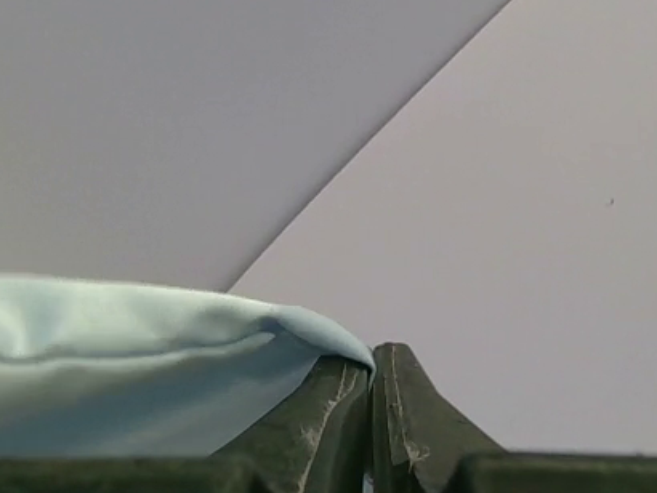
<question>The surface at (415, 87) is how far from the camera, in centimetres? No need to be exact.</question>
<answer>58 cm</answer>
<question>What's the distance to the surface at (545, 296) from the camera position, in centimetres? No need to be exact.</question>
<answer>46 cm</answer>
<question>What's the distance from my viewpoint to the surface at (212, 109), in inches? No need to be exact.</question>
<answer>23 in</answer>
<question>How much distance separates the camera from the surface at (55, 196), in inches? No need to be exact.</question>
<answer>25 in</answer>
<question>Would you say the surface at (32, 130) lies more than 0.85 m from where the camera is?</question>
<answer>no</answer>
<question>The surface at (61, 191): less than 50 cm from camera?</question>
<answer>no</answer>
